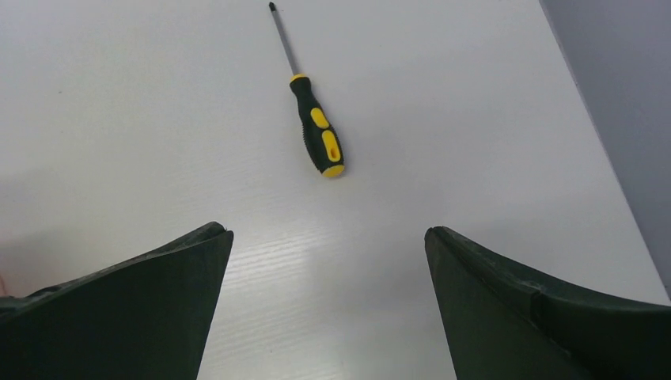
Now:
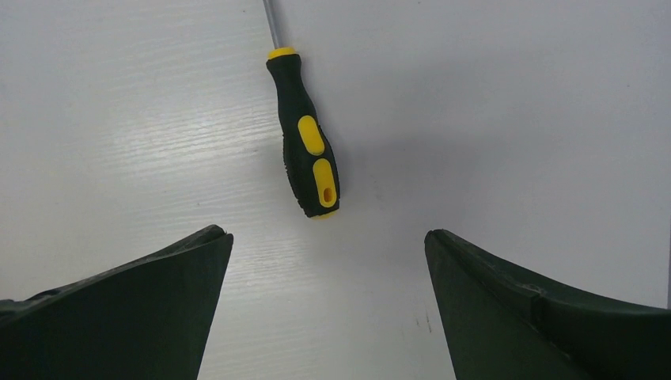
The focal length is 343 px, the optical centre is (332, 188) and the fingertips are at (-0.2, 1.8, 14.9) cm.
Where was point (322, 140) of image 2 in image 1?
[327, 121]
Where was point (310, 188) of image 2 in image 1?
[321, 150]
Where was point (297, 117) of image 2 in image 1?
[310, 110]
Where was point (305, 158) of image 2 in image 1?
[316, 131]
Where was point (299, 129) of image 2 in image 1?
[311, 115]
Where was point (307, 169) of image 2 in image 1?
[318, 137]
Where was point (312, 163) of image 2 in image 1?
[321, 133]
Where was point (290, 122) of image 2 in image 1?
[305, 112]
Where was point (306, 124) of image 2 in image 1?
[315, 112]
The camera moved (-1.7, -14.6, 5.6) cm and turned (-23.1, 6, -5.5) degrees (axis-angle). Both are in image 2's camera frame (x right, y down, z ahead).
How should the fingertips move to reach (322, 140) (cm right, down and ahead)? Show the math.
Match in image 1: (327, 121)
Lens distortion: small
With the camera's turn undone = (327, 121) rotated by (23.1, -6, 5.5) degrees = (301, -48)
Disparity in y = -48 − 140 = -188 px
Pixels from centre = -48 − 188 = -236 px
Depth = (focal length × move down − pixels from centre × move ahead) ÷ disparity = (343 × (-14.6) − (-236) × 5.6) ÷ (-188) = (-5007.8 − (-1321.6)) ÷ (-188) = -3686.2 ÷ (-188) = 19.6 cm
Right of the camera = (x − centre x) × depth ÷ focal length = (322 − 332) × 19.6 ÷ 343 = -0.6 cm
Down from the camera = (y − centre y) × depth ÷ focal length = (140 − 188) × 19.6 ÷ 343 = -2.7 cm
From the fingertips = (right, down, depth) − fingertips = (-0.6, -2.7, 19.6) − (-0.2, 1.8, 14.9) = (-0.4, -4.5, 4.7) cm
Between the fingers? no
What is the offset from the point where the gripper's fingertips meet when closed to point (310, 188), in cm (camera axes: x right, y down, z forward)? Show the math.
Match in image 1: (321, 150)
Lens distortion: small
With the camera's turn undone = (321, 150) rotated by (23.1, -6, 5.5) degrees = (292, -9)
Disparity in y = -9 − 188 = -197 px
Pixels from centre = -9 − 188 = -197 px
Depth = (focal length × move down − pixels from centre × move ahead) ÷ disparity = (343 × (-14.6) − (-197) × 5.6) ÷ (-197) = (-5007.8 − (-1103.2)) ÷ (-197) = -3904.6 ÷ (-197) = 19.8 cm
Right of the camera = (x − centre x) × depth ÷ focal length = (310 − 332) × 19.8 ÷ 343 = -1.3 cm
Down from the camera = (y − centre y) × depth ÷ focal length = (188 − 188) × 19.8 ÷ 343 = 0.0 cm
From the fingertips = (right, down, depth) − fingertips = (-1.3, 0.0, 19.8) − (-0.2, 1.8, 14.9) = (-1.1, -1.8, 4.9) cm
Between the fingers? no
